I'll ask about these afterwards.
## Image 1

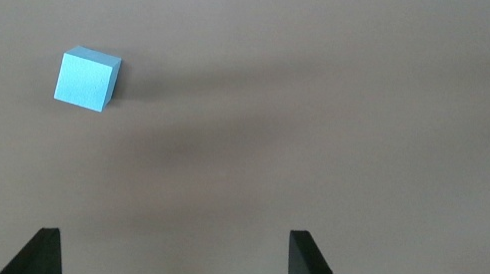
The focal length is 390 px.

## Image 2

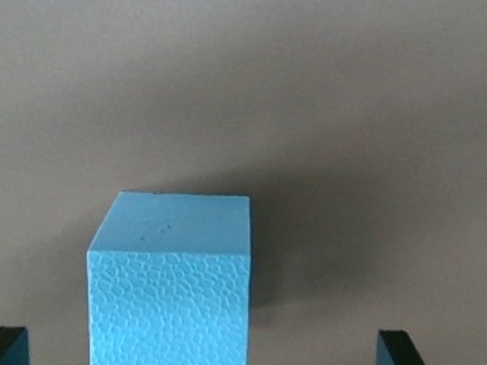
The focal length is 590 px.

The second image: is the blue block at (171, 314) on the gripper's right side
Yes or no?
no
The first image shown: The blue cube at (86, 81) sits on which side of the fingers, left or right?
left
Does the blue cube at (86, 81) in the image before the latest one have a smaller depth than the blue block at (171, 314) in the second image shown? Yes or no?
no
